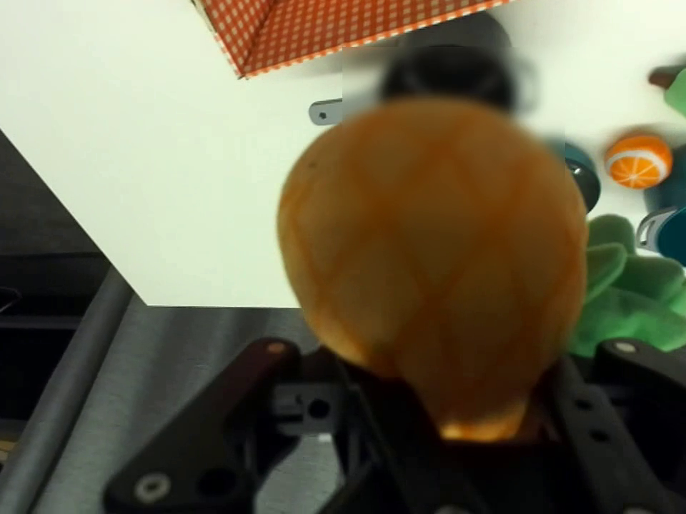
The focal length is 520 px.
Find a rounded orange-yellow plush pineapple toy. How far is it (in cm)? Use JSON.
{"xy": [433, 227], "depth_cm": 9.9}
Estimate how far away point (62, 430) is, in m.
1.125
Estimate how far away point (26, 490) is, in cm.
103.5
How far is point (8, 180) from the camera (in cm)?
213.2
